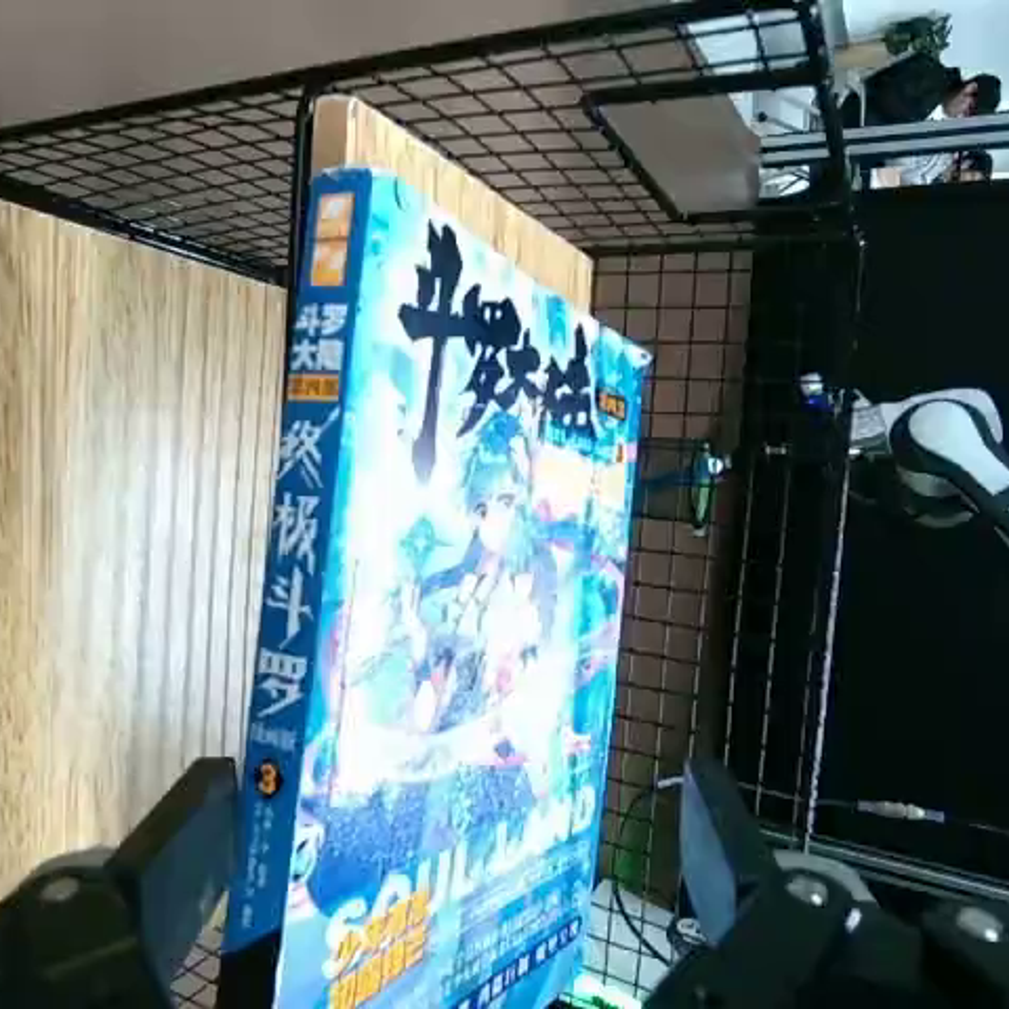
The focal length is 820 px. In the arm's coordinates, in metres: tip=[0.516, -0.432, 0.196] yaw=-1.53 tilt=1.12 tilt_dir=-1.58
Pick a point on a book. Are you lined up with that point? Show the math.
Book: at (434, 694)
Where the gripper would land if lowered straight down: (370, 756)
Error right in the image ≈ 0.021 m
Error up in the image ≈ 0.006 m
Image right, in the arm's axes = (cos(yaw), sin(yaw)) = (cos(-1.53), sin(-1.53)) = (0.041, -0.999)
Image up, in the arm's axes = (-sin(yaw), cos(yaw)) = (0.999, 0.041)
Move = error right * image right + error up * image up = 0.021 * (0.041, -0.999) + 0.006 * (0.999, 0.041) = (0.007, -0.021) m
Goal = tip + move = (0.516, -0.432) + (0.007, -0.021) = (0.523, -0.453) m
Distance to move = sqrt(0.007^2 + (-0.021)^2) = 0.022 m
Lined up (within 0.02 m)? 0.022 >= 0.02, so no
